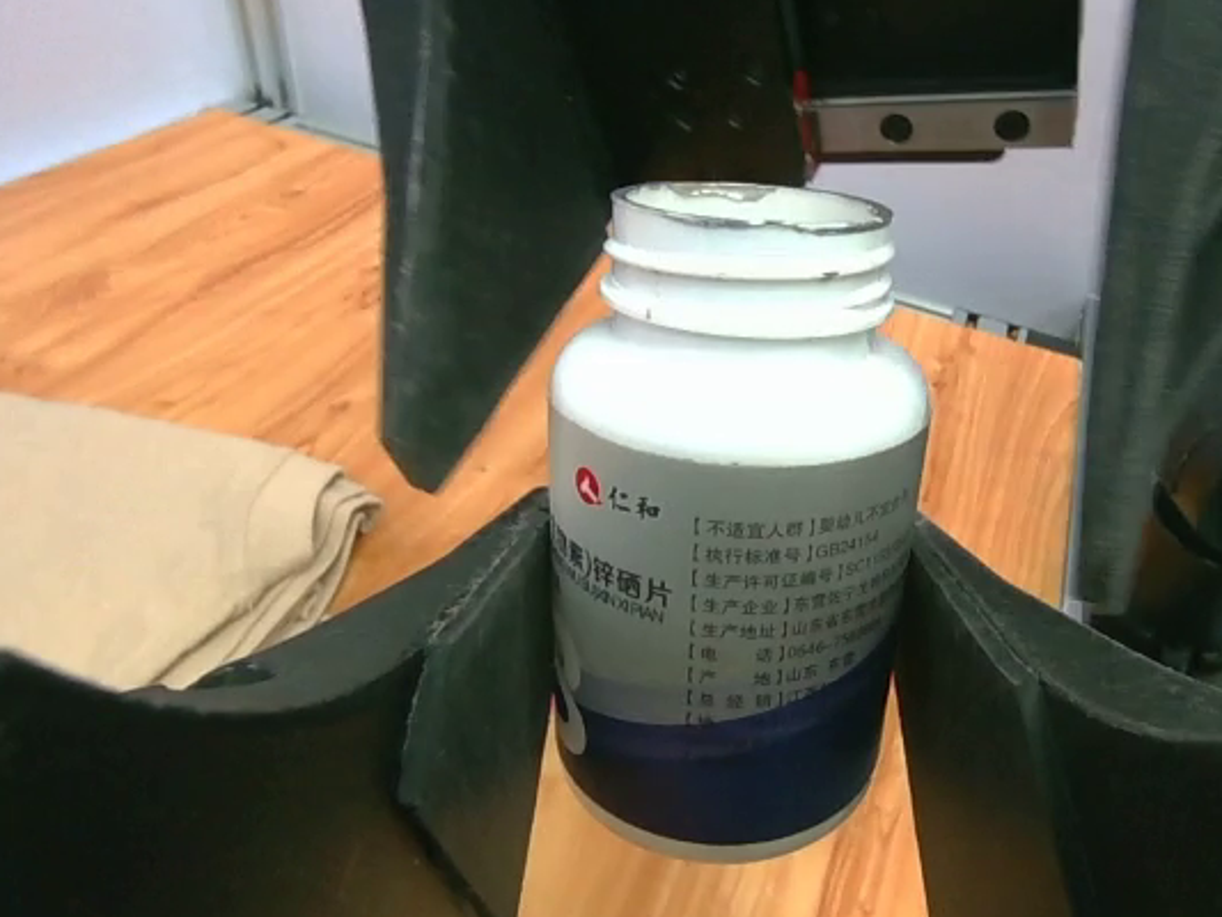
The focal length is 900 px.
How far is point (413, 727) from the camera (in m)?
0.076
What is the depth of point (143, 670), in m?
0.297
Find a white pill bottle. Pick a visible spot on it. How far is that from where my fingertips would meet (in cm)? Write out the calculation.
Where the fingertips would meet: at (729, 521), depth ≈ 14.9 cm
White pill bottle: at (743, 425), depth ≈ 9.9 cm
Ahead = object depth − fingertip depth = 9.9 − 14.9 = -5.0 cm
Right of the fingertips ≈ 0.2 cm
Down from the fingertips ≈ -1.7 cm
Total distance = √(ahead² + right² + down²) = √((-5.0)² + 0.2² + (-1.7)²) = 5.3 cm
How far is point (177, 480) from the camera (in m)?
0.367
